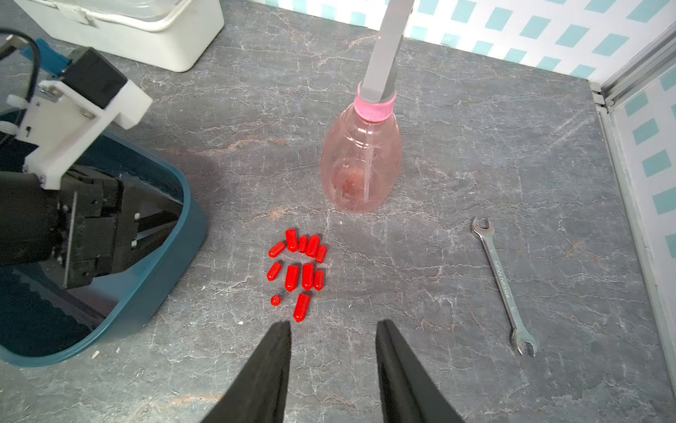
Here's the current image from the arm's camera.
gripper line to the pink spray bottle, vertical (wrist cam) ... Up by 41 millimeters.
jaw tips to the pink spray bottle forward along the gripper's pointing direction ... 139 millimeters.
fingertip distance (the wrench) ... 253 millimeters.
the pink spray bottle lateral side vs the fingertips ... Right.
